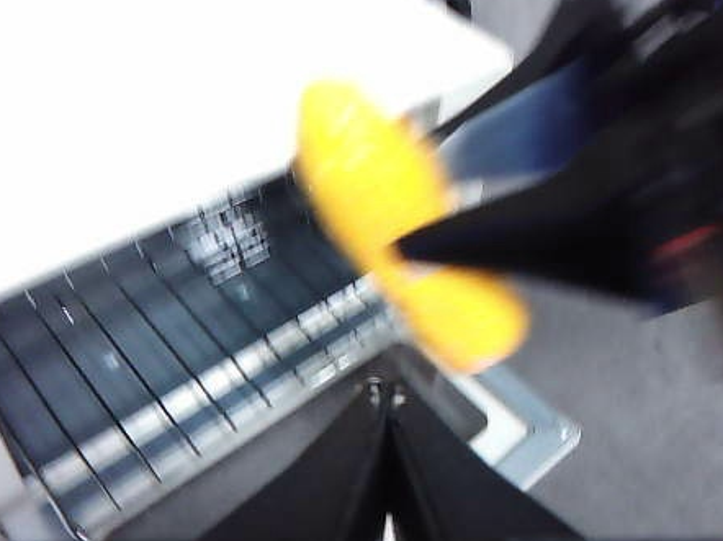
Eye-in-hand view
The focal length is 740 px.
Question: Which side edge of the image does the corn @ column 372, row 169 manage to be nearer to than the open oven @ column 98, row 72, right or left?
Answer: right

Question: If a photographer sorted just the open oven @ column 98, row 72 and the corn @ column 372, row 169 into near and far layers, would the corn @ column 372, row 169 go in the background or the foreground?
Answer: the foreground

Question: Moving the open oven @ column 98, row 72 away from the photo's centre by pulling: which side is the puller on, left or right?
Answer: left

Question: In a nearest-first ordering of the open oven @ column 98, row 72 and the corn @ column 372, row 169 by distance from the camera, would placing the corn @ column 372, row 169 first be wrong or correct?
Answer: correct

Question: Using the usual image convention with the origin at the top-left corner, which has a greater row index: the open oven @ column 98, row 72 or the corn @ column 372, row 169?
Answer: the corn

